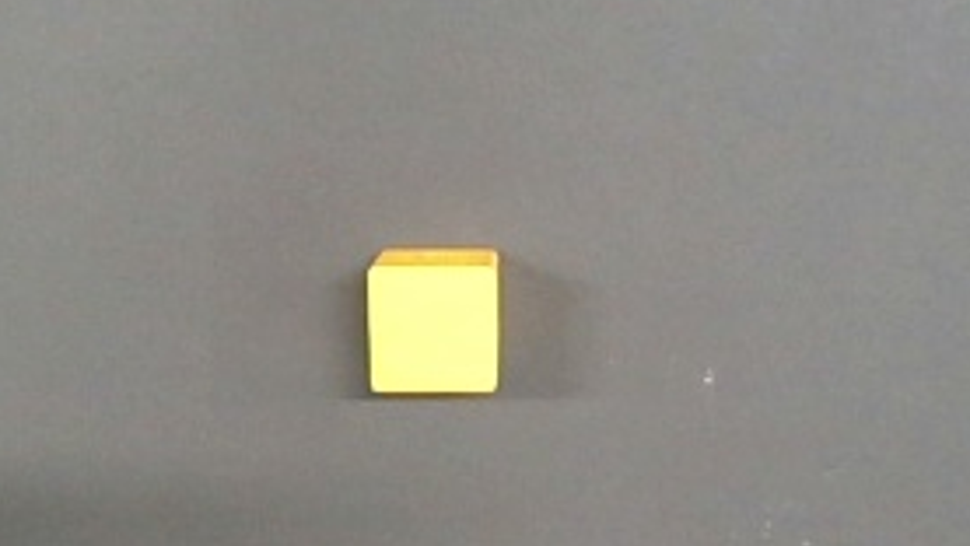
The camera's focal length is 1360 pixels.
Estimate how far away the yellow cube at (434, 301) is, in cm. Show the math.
True span ≈ 5.7 cm
Endpoints: (434, 250), (434, 393)
Span in pixels = 393 − 250 = 143 px
Depth = focal length × true span ÷ span in pixels = 1360 × 5.7 ÷ 143 = 54.2 cm
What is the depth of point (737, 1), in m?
0.542
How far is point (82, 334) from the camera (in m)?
0.587
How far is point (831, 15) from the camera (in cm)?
54.1
